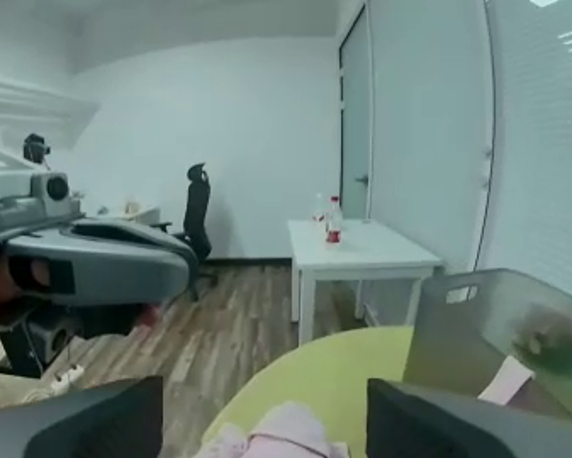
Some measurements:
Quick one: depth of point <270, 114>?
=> It's about 2.59 m away.
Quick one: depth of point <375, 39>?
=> It's about 1.53 m away.
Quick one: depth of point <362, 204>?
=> It's about 2.04 m away.
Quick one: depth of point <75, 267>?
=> It's about 0.10 m away.
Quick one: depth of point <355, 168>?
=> It's about 2.23 m away.
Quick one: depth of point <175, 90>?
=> It's about 2.48 m away.
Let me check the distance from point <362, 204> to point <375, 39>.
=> I get 1.19 m.
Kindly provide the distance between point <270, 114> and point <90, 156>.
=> ~2.16 m
